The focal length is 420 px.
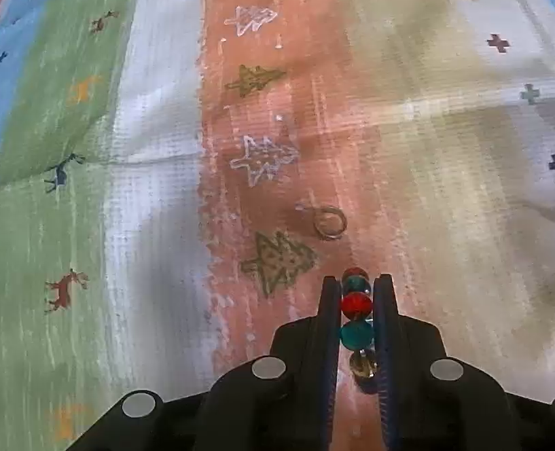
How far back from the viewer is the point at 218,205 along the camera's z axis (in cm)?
25.2

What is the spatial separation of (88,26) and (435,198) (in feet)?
1.113

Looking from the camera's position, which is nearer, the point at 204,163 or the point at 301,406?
the point at 301,406

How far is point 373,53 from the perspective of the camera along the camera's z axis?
281 millimetres

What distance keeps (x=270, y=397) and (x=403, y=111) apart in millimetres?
229

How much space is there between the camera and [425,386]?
0.073 m

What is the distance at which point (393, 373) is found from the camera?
0.254 ft

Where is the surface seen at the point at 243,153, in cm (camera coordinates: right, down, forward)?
(-2.2, -4.5, 26.4)

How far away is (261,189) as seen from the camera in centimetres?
25.3

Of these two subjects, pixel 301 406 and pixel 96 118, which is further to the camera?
pixel 96 118

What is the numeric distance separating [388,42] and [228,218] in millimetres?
177

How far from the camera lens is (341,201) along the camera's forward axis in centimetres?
24.4

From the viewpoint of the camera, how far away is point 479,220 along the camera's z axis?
22.7 centimetres

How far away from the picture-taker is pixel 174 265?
238 mm

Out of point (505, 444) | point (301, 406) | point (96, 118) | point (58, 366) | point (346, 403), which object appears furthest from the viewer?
point (96, 118)

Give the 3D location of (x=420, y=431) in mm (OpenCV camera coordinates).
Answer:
(24, 37, 65)

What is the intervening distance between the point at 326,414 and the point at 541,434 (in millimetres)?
40

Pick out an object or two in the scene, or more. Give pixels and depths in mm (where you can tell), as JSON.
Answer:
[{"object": "striped cloth", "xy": [416, 46], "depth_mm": 278}, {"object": "multicolour bead bracelet", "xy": [356, 318]}, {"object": "metal ring", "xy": [329, 222]}]
